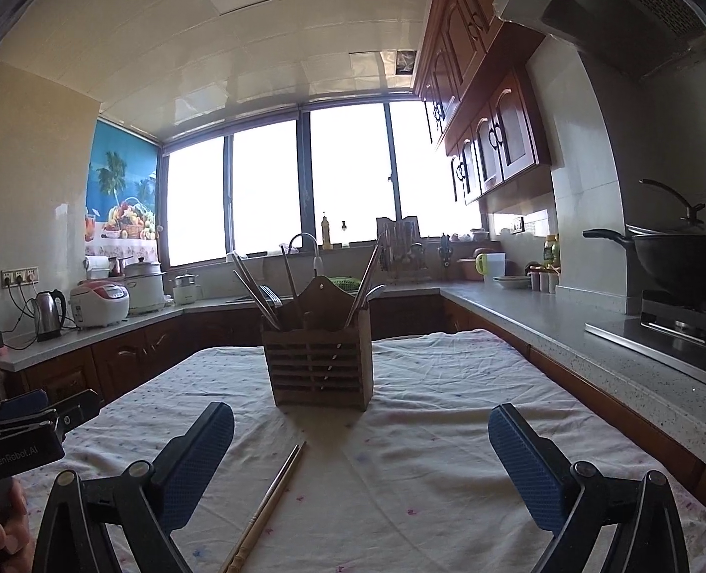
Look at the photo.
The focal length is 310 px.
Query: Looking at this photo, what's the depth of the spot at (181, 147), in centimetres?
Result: 222
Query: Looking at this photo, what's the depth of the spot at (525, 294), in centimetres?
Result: 97
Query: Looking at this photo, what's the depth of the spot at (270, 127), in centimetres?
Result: 222
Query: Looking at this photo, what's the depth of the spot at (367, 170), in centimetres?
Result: 217
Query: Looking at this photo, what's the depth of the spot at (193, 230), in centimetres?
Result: 230
